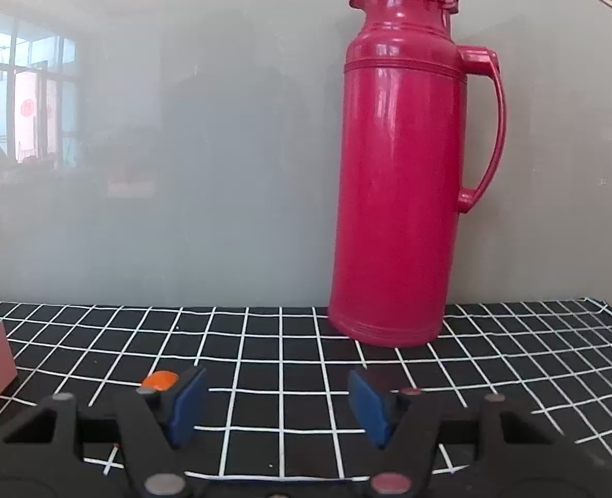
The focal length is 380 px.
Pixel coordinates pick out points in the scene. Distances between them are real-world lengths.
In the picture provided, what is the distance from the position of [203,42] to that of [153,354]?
0.362 meters

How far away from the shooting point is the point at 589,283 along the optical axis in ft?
1.772

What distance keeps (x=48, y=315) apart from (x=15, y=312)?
2.32 inches

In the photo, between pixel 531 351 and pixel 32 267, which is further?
pixel 32 267

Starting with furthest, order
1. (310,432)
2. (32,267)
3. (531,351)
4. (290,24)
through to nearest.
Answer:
(32,267) → (290,24) → (531,351) → (310,432)

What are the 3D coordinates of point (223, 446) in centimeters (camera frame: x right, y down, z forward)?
(-5.7, 13.8, 24.0)

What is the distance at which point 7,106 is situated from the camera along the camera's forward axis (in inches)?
15.32

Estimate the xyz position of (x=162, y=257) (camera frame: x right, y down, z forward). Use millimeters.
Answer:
(-184, 9, 468)

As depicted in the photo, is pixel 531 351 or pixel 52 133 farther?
pixel 52 133

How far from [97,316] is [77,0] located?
1.395ft

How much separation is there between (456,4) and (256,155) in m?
0.292

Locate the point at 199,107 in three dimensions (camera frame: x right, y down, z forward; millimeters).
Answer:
(-125, -172, 426)

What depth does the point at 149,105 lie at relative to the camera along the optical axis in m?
0.419

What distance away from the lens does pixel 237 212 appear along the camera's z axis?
18.25 inches

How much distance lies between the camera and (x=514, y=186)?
19.11 inches

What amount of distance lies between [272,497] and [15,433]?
0.191 feet

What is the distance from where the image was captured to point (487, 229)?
0.498 meters

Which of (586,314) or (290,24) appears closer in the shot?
(290,24)

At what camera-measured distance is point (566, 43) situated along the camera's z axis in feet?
1.420

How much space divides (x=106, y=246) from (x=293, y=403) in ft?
1.077

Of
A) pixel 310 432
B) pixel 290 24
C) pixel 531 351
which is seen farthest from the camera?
pixel 290 24

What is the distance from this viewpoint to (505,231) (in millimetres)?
501

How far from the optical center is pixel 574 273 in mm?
532
